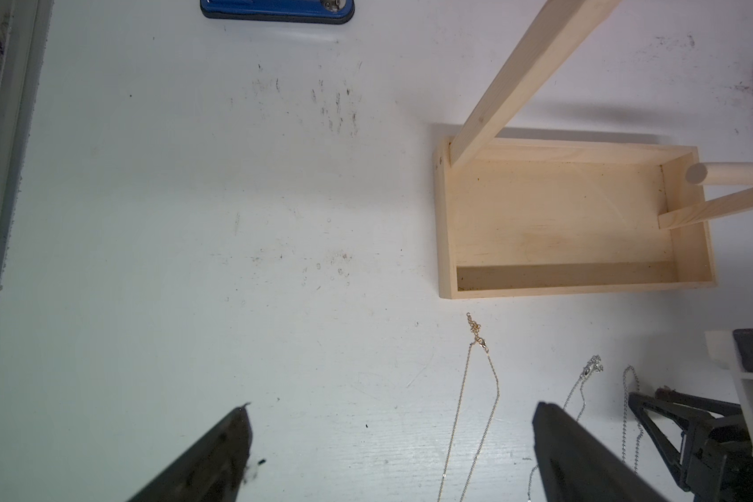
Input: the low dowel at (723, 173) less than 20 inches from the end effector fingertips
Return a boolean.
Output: true
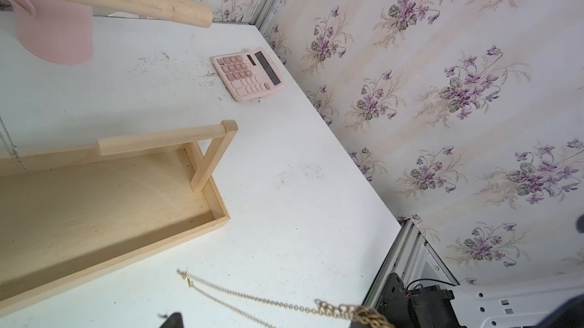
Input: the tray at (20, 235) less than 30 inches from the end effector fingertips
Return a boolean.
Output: true
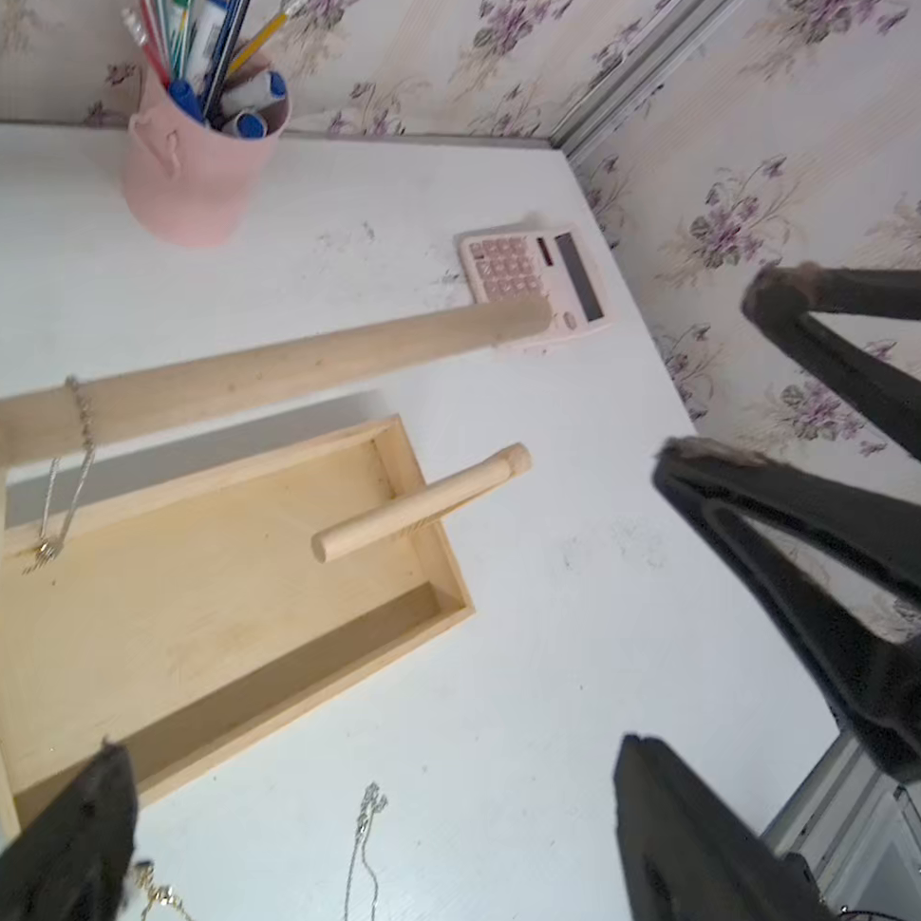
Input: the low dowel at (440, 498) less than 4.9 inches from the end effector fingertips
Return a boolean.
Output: false
